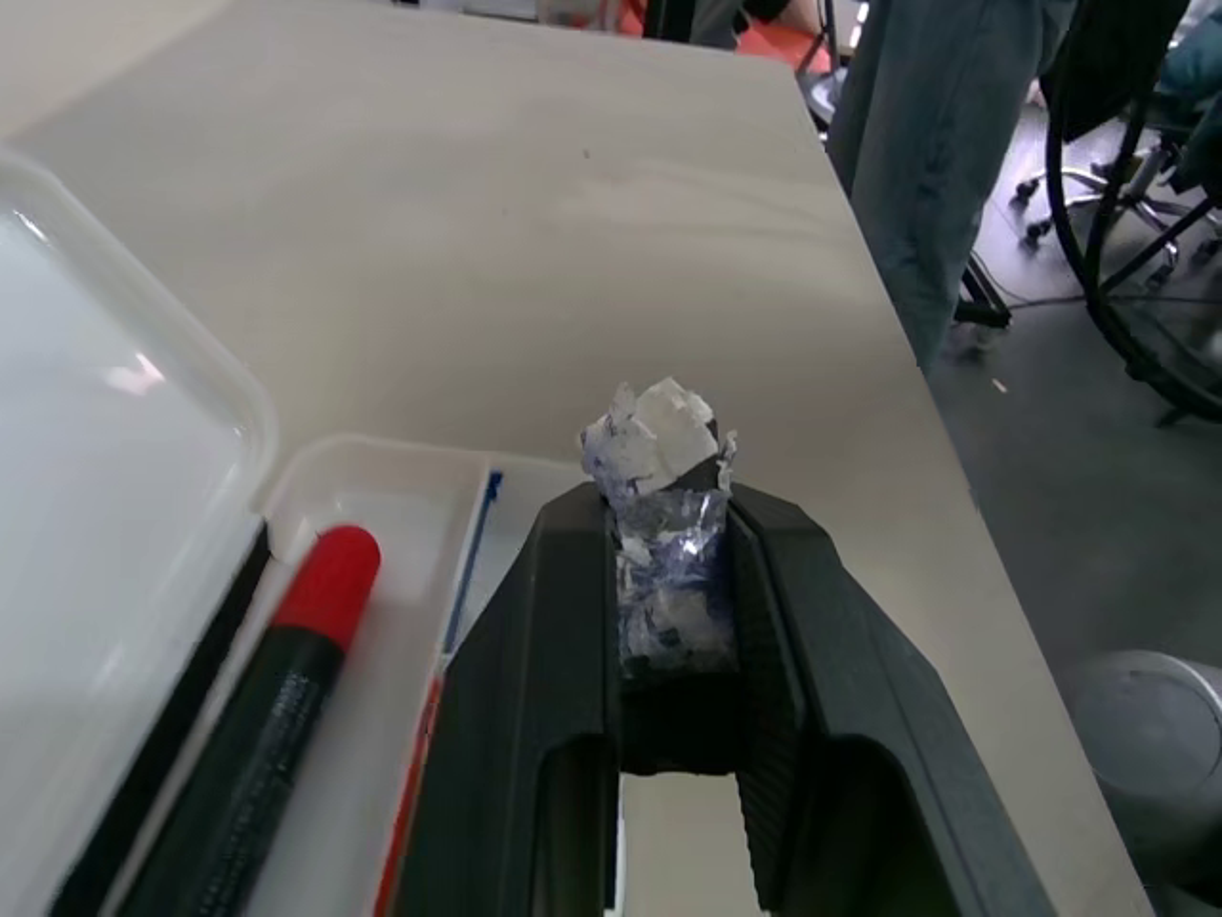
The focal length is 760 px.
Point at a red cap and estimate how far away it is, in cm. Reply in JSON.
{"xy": [325, 600], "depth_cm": 17.4}
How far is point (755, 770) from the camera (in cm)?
7.0
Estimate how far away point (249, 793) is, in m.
0.147
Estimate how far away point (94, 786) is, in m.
0.139
